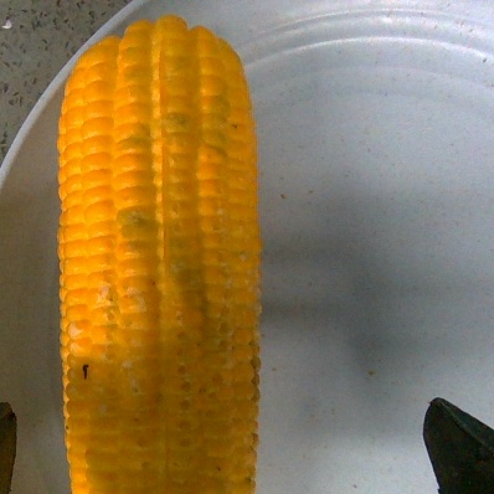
[request] in the photo, does the corn have to go down or up to get to the plate located at (416, 121)?
[reply] up
[request] So in this frame, is the plate located at (416, 121) off to the right or the left of the gripper?
[reply] right
[request] Toward the corn: must the plate located at (416, 121) shift left or right in the frame?
[reply] left
